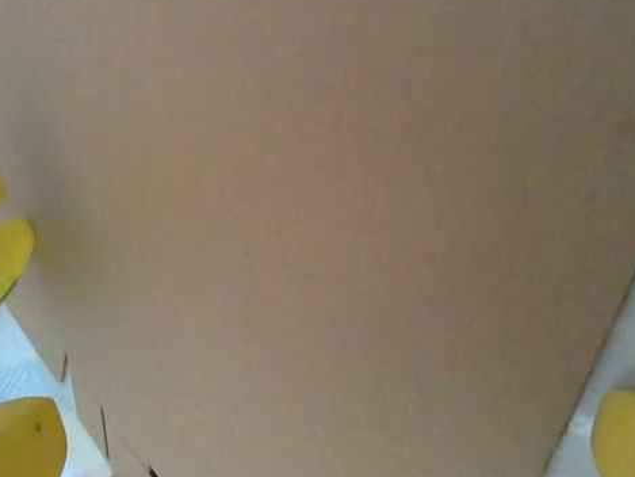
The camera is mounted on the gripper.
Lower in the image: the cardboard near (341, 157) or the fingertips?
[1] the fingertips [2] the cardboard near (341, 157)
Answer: 1
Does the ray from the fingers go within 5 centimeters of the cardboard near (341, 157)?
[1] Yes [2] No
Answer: 1
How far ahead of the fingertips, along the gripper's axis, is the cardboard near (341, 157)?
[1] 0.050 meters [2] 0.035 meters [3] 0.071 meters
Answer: 1
